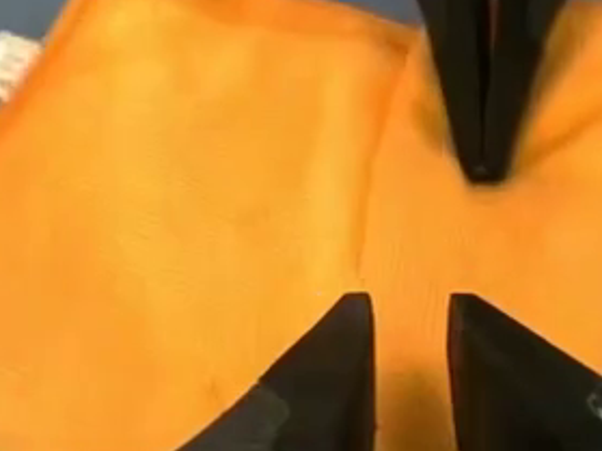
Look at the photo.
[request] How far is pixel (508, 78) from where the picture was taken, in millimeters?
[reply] 173
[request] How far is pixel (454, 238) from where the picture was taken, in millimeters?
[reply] 182
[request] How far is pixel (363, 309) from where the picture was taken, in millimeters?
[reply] 100
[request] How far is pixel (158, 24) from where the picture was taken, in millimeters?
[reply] 222
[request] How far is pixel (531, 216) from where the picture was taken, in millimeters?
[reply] 182
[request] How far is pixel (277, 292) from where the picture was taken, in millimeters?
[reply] 187
